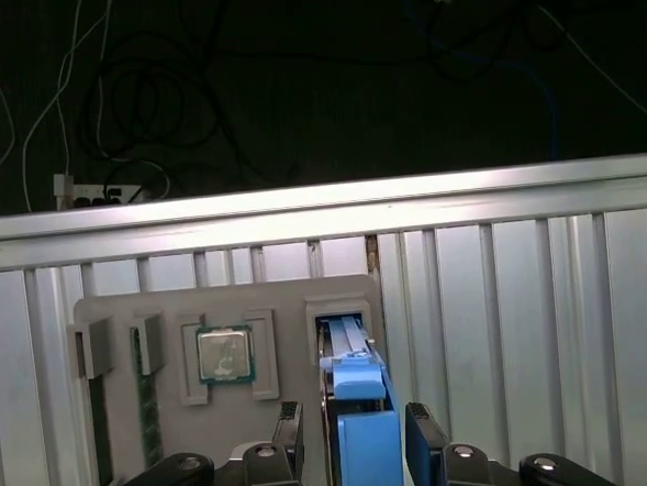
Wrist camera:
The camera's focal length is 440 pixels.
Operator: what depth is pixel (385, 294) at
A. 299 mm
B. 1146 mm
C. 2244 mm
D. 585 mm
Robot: A
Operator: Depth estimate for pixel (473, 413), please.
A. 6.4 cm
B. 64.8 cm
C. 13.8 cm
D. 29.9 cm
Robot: D
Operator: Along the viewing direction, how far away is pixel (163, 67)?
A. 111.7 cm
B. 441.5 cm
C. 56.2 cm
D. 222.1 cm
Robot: A
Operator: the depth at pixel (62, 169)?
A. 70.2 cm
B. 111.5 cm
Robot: B
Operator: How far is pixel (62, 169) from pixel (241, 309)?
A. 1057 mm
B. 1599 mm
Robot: A
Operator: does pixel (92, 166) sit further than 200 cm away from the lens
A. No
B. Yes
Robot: A
